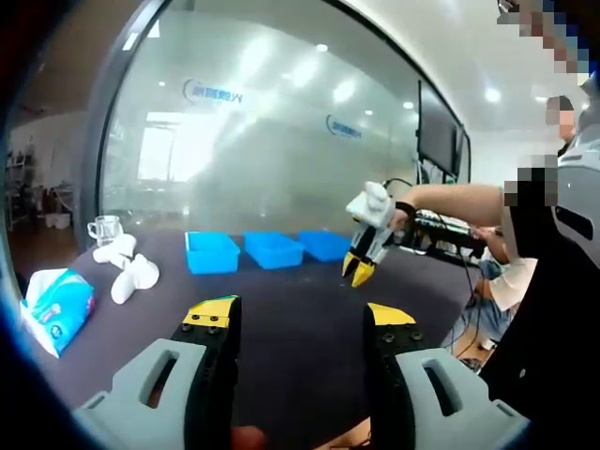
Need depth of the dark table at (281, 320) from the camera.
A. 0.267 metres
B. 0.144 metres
A
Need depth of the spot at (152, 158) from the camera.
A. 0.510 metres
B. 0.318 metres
A
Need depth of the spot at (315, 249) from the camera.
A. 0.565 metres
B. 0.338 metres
A
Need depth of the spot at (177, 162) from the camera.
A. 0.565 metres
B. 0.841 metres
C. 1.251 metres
A
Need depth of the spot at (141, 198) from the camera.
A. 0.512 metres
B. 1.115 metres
A
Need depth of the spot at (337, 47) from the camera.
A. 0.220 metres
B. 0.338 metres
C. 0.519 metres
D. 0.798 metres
D
